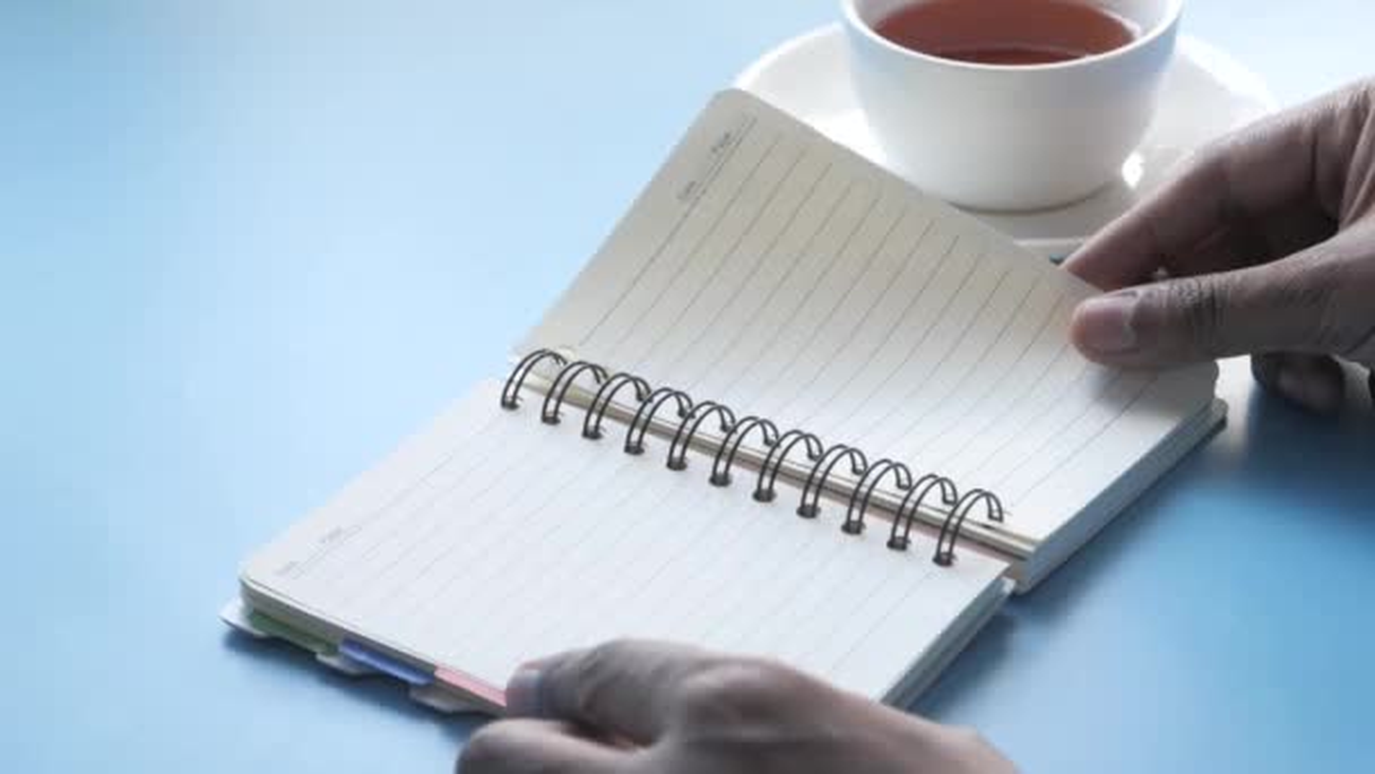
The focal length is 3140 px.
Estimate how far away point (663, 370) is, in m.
0.690
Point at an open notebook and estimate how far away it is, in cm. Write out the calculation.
Position in the image: (745, 444)
Edges: (243, 587), (1213, 370)
Size in the image = sqrt((1213 - 243)^2 + (587 - 370)^2) = 994 px
True size ≈ 21.0 cm
Distance from the camera = focal length * true size / size in the image = 3140 * 21.0 / 994 = 66.3 cm
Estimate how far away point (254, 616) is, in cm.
63.4
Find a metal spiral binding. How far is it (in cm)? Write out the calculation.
Position in the image: (770, 462)
Edges: (512, 372), (1000, 521)
Size in the image = sqrt((1000 - 512)^2 + (521 - 372)^2) = 510 px
True size ≈ 10.7 cm
Distance from the camera = focal length * true size / size in the image = 3140 * 10.7 / 510 = 65.9 cm
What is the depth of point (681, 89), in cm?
84.1
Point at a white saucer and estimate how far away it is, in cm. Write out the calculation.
Position in the image: (1061, 229)
Edges: (736, 84), (1269, 112)
Size in the image = sqrt((1269 - 736)^2 + (112 - 84)^2) = 534 px
True size ≈ 13.3 cm
Distance from the camera = focal length * true size / size in the image = 3140 * 13.3 / 534 = 78.2 cm
